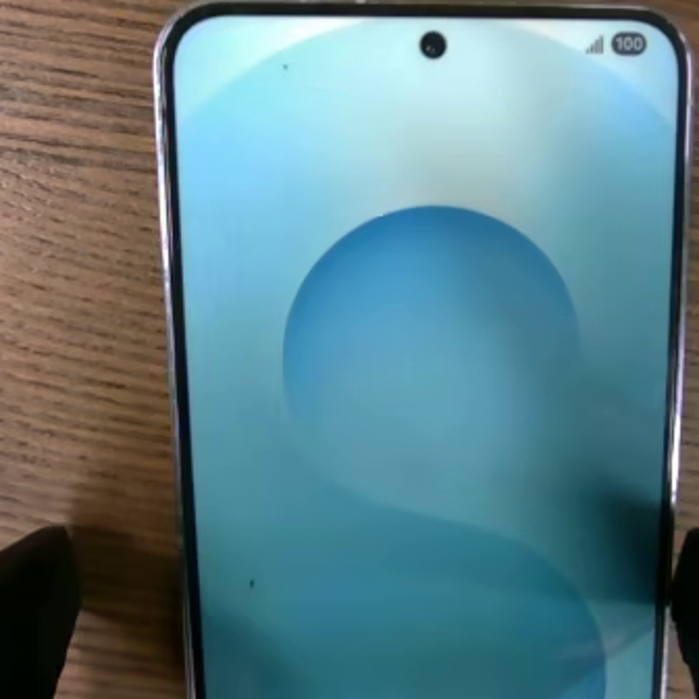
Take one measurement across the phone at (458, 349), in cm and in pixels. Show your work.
Real span ~ 7.0 cm
Opposite edges: (171, 349), (681, 349)
Span in pixels = 681 - 171 = 510 px
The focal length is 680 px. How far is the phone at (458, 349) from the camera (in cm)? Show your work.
Distance = focal length * real span / span in pixels = 680 * 7.0 / 510 = 9.3 cm
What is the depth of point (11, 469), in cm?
9.6
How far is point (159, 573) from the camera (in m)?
0.10
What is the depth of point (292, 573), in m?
0.09
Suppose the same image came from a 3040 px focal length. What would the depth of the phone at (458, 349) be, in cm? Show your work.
Distance = focal length * real span / span in pixels = 3040 * 7.0 / 510 = 41.7 cm
